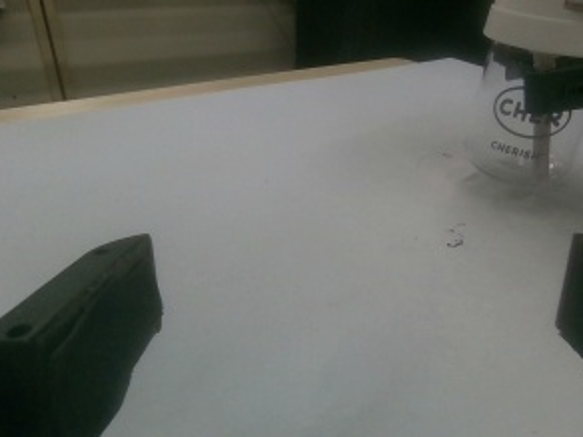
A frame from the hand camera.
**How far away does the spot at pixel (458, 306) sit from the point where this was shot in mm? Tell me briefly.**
About 212 mm.

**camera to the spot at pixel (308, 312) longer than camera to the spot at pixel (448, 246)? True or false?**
False.

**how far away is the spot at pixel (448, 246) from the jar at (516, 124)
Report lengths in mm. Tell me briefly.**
Around 96 mm, point to point.

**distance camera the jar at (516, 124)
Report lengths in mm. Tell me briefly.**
Roughly 275 mm from the viewpoint.

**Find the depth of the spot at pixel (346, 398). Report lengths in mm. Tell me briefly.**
Close to 167 mm.

